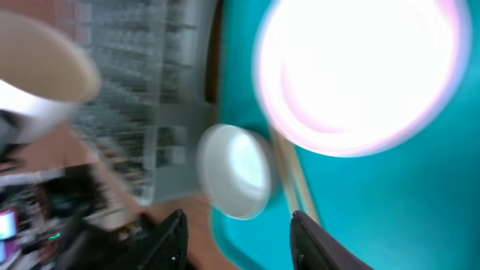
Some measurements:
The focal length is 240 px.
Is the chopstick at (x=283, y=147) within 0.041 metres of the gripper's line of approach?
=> No
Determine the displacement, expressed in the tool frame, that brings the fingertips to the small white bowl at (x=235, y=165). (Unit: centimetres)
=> Left by 0.5 centimetres, down by 12.3 centimetres, forward by 24.1 centimetres
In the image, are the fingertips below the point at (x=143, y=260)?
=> No
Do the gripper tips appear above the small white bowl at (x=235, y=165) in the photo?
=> No
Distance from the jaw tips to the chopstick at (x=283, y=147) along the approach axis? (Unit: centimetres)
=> ~19.7 centimetres
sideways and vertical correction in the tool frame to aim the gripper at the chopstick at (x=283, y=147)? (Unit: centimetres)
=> Right by 5.5 centimetres, down by 6.9 centimetres
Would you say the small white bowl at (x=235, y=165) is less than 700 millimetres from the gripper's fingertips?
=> Yes
